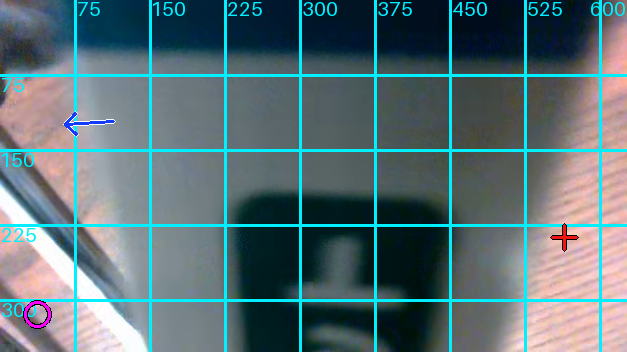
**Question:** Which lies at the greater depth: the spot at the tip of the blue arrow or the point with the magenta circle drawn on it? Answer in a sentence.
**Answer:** Of the spot at the tip of the blue arrow and the point with the magenta circle drawn on it, the more remote from the camera is the point with the magenta circle drawn on it.

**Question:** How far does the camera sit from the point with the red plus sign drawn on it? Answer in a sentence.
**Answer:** The depth at the point with the red plus sign drawn on it is 9.6 cm.

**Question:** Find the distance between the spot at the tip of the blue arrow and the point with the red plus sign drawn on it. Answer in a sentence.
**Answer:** Taking depth into account, the spot at the tip of the blue arrow and the point with the red plus sign drawn on it are 15.1 cm apart.

